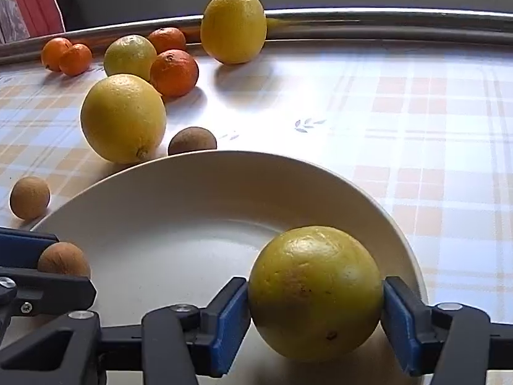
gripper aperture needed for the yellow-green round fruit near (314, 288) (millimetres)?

approx. 38 millimetres

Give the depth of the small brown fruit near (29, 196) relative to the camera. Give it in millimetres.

approx. 244 millimetres

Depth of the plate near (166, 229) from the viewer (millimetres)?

approx. 228 millimetres

